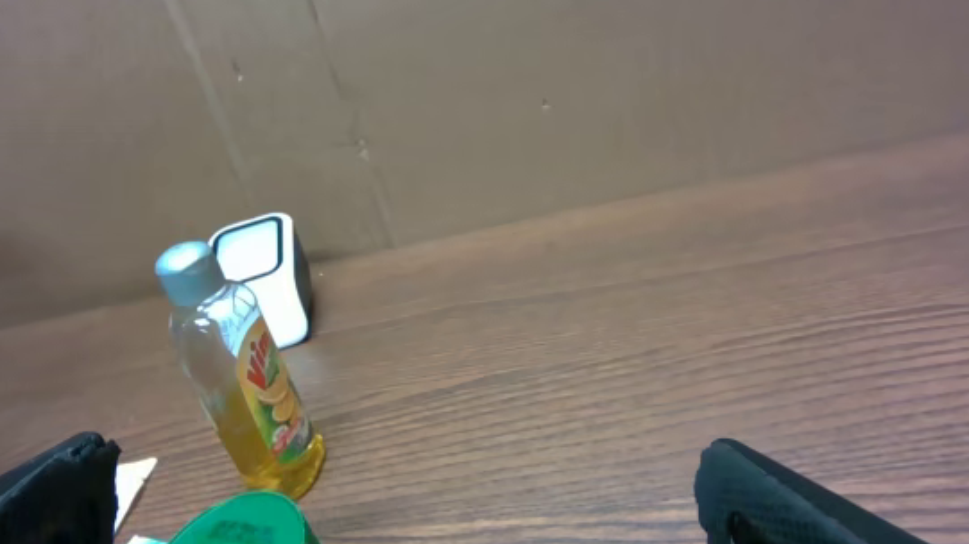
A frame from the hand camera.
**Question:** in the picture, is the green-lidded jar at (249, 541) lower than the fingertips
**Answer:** yes

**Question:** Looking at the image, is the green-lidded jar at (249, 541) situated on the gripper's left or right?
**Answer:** left

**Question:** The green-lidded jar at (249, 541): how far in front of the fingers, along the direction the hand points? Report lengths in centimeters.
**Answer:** ~8.7 cm

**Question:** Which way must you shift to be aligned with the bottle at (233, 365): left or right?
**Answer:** left

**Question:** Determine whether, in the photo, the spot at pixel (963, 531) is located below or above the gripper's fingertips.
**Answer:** below

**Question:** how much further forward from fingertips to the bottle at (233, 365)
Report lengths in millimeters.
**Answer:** ~189 mm

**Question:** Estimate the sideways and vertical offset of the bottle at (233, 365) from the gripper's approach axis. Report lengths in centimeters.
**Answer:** left: 10.3 cm / down: 11.6 cm

